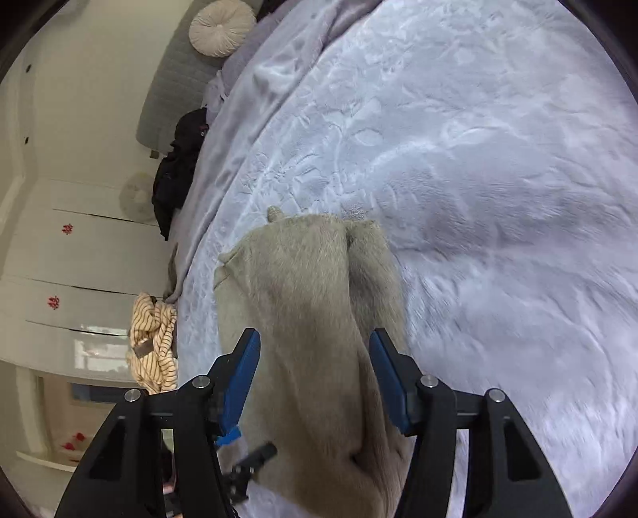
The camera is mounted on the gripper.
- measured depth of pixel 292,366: 145 mm
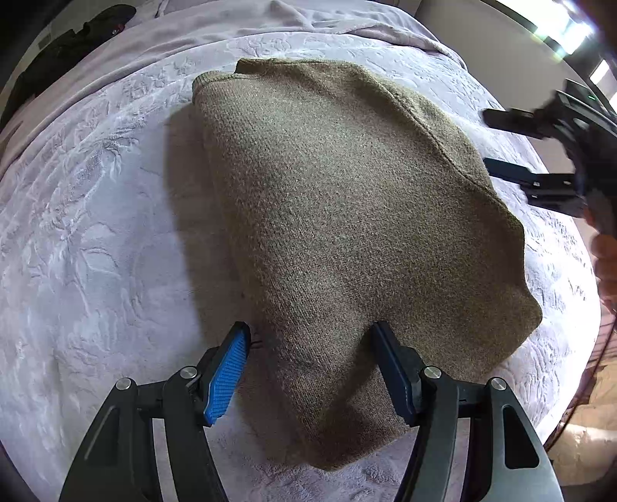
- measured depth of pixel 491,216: 140 mm
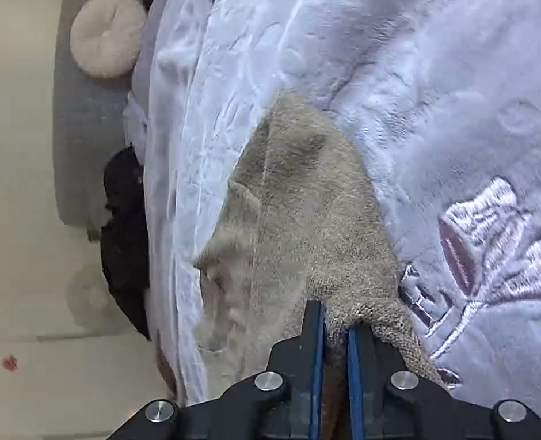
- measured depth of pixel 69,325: 2150 mm
